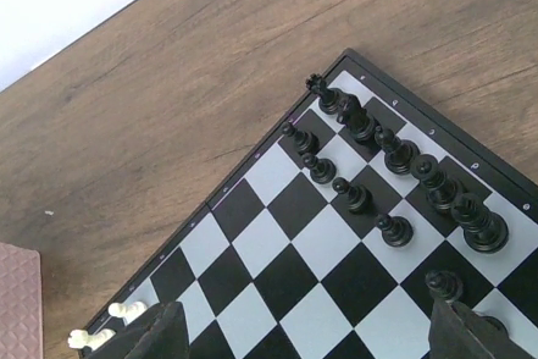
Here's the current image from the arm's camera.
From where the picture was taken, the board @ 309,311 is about 25.1 centimetres away.
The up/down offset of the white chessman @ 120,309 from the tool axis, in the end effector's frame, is 14.1 centimetres down.
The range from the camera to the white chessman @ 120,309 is 30.0 centimetres.
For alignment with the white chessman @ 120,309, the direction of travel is left.
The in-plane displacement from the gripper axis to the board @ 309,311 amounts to 0.2 centimetres right and 10.7 centimetres down.
